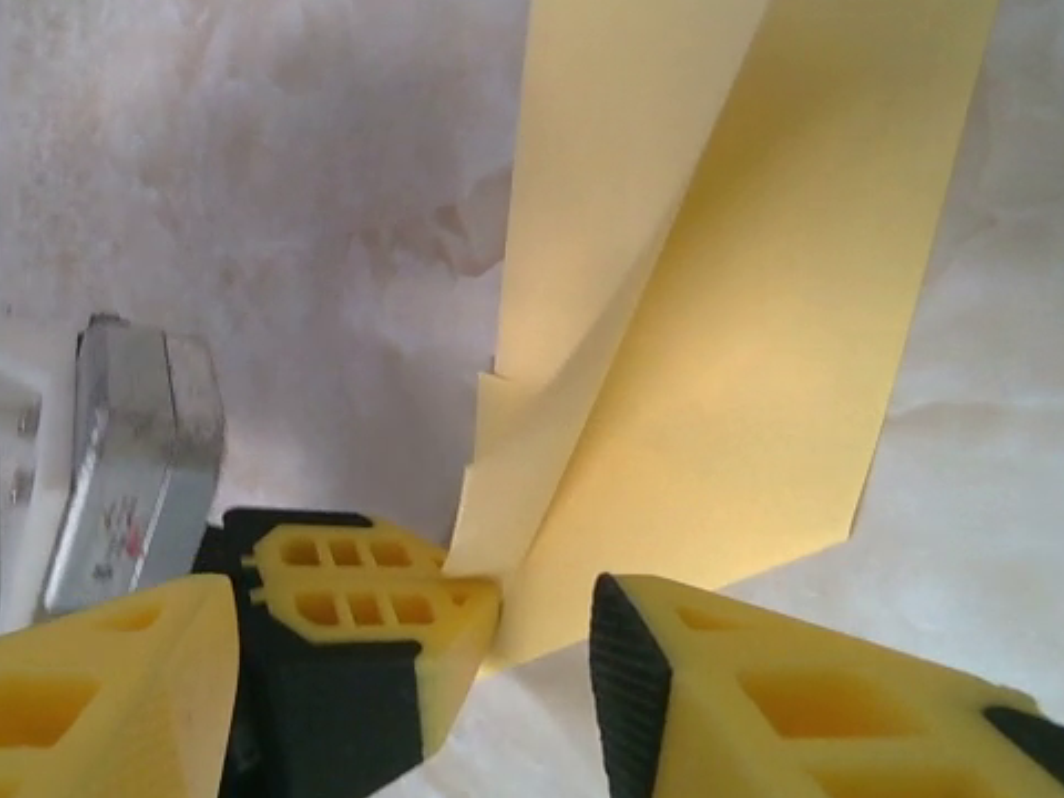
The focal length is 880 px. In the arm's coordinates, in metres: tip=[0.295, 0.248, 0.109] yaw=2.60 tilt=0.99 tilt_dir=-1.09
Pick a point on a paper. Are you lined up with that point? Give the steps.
Paper: pixel (721, 459)
Going straight down, the gripper lands at: (863, 482)
Offset right in the image ≈ -0.028 m
Offset up in the image ≈ 0.000 m
Image right, in the arm's axes = (cos(yaw), sin(yaw)) = (cos(2.60), sin(2.60)) = (-0.857, 0.516)
Image up, in the arm's axes = (-sin(yaw), cos(yaw)) = (-0.516, -0.857)
Move = offset right × image right + offset up × image up = -0.028 × (-0.857, 0.516) + 0.000 × (-0.516, -0.857) = (0.024, -0.014) m
Goal = tip + move = (0.295, 0.248) + (0.024, -0.014) = (0.319, 0.234) m
Distance to move = √(0.024² + (-0.014)²) = 0.028 m
Lined up (within 0.02 m)? 0.028 ≥ 0.02, so no
